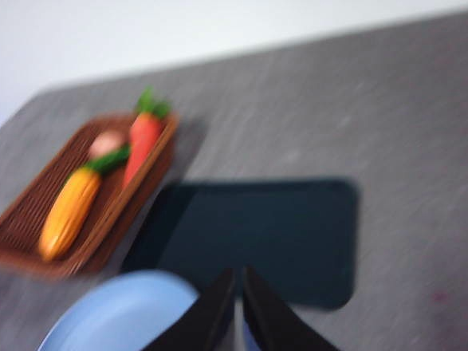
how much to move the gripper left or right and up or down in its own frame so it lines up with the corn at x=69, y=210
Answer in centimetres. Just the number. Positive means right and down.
[-22.3, 12.8]
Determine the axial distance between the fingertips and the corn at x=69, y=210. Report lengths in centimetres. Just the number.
33.5
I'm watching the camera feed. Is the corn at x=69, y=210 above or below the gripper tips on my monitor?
above
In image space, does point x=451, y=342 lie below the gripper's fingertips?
yes
